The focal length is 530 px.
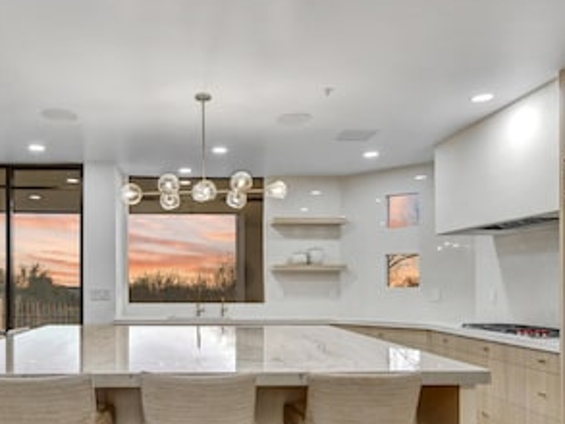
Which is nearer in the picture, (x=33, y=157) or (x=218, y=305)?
(x=33, y=157)

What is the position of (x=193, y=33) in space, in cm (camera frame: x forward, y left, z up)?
(289, 49, 92)

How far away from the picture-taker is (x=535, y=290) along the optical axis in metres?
4.62

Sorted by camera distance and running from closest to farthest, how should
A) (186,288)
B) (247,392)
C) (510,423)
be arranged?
(247,392)
(510,423)
(186,288)

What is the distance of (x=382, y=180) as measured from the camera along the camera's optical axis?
21.4ft

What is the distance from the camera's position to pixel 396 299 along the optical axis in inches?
247

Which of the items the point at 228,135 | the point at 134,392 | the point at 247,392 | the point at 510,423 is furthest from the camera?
the point at 228,135

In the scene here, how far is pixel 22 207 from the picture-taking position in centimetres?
564

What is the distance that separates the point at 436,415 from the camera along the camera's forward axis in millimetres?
2593

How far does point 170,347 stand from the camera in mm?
2788

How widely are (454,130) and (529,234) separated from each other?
3.54ft

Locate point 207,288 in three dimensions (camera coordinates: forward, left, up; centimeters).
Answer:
(644, 96, -96)

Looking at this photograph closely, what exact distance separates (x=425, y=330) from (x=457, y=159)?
159 centimetres

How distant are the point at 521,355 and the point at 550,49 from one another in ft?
6.53

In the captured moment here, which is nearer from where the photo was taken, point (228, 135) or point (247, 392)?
point (247, 392)

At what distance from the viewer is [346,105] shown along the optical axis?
416 cm

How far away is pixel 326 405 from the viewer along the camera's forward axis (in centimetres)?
210

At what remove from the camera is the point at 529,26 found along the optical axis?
310 centimetres

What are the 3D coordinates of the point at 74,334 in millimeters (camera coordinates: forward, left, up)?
(3451, 1456, -853)

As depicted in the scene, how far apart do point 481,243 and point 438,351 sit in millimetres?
1104

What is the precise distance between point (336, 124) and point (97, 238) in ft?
9.10

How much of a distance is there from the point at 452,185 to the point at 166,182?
2679mm

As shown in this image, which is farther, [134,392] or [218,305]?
[218,305]
